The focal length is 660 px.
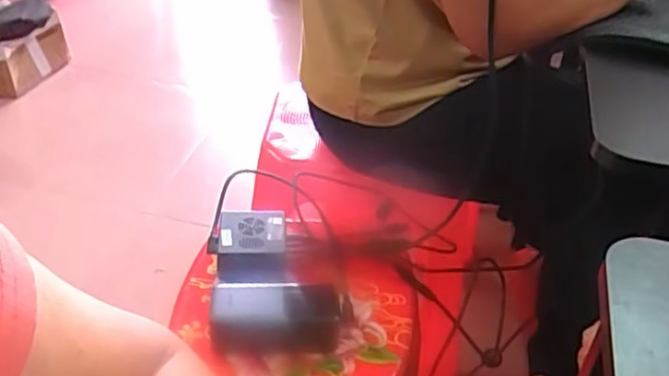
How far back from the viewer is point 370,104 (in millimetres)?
871

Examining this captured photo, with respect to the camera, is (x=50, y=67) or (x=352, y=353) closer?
(x=352, y=353)

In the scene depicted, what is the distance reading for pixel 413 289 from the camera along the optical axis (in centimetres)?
76.3

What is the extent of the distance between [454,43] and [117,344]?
0.617 meters

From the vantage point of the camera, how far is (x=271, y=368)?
67.5 cm

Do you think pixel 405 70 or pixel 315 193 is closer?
pixel 405 70

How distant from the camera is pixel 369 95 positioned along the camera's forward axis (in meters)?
0.860

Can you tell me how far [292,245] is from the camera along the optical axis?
2.594 feet

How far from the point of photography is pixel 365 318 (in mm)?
715

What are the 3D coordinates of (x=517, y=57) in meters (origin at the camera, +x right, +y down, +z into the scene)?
(0.227, -0.162, 0.817)

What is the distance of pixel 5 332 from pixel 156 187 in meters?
1.858

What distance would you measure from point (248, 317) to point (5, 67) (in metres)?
1.621

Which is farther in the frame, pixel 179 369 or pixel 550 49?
pixel 550 49

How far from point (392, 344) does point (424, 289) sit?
0.097 meters

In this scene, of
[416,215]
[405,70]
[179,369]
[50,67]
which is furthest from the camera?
[50,67]

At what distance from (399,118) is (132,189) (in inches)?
54.30

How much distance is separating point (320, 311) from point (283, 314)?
0.130 feet

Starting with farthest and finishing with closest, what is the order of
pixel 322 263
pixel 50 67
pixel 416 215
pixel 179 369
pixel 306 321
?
1. pixel 50 67
2. pixel 416 215
3. pixel 322 263
4. pixel 306 321
5. pixel 179 369

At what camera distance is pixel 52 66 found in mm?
1960

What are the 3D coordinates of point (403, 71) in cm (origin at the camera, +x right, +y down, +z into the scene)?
(9.0, -15.3, 86.6)

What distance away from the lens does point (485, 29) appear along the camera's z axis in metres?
0.774

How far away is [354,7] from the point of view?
834 mm

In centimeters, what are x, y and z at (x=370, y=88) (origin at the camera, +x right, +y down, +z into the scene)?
(4.7, -12.8, 85.2)
